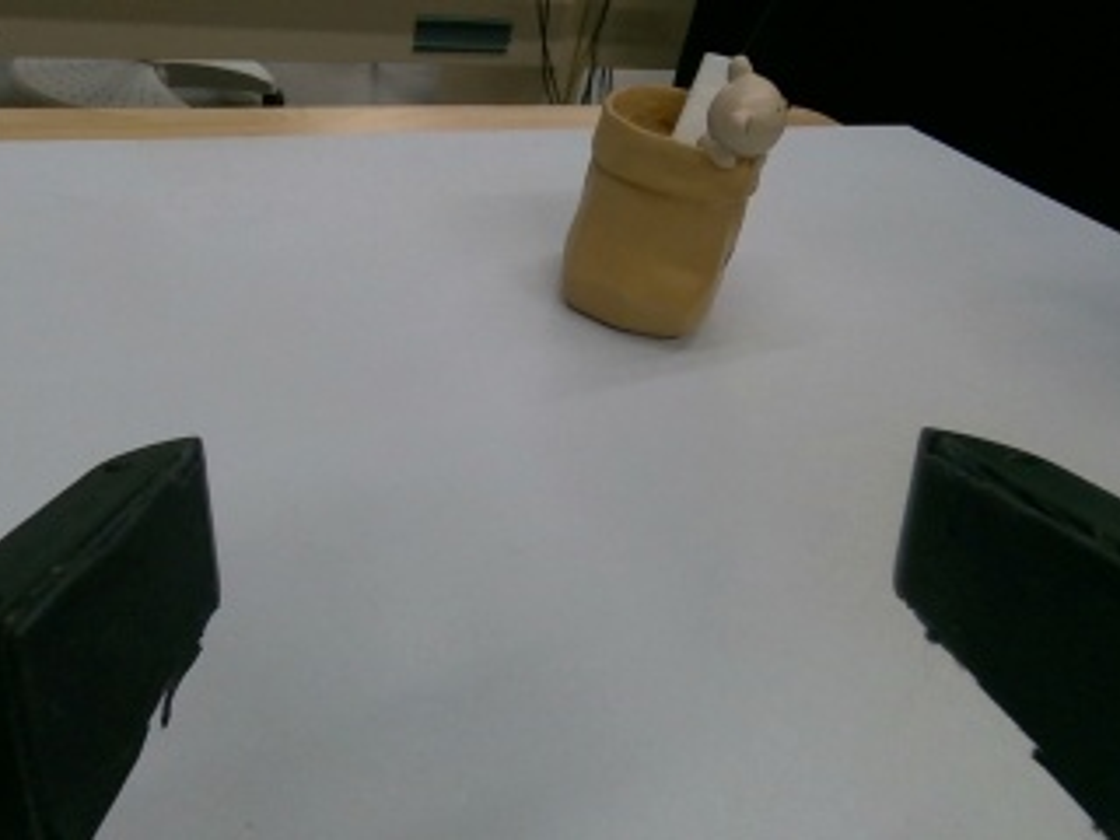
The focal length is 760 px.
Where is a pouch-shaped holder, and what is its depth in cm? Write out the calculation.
Location: (659, 218)
Edges: (619, 327), (680, 145)
Size in the image = √((680 - 619)² + (327 - 145)²) = 192 px
Actual size ≈ 7.3 cm
Depth = focal length · actual size / size in the image = 760 · 7.3 / 192 = 28.9 cm
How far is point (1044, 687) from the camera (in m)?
0.071
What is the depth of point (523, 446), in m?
0.252
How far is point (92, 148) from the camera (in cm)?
35.9
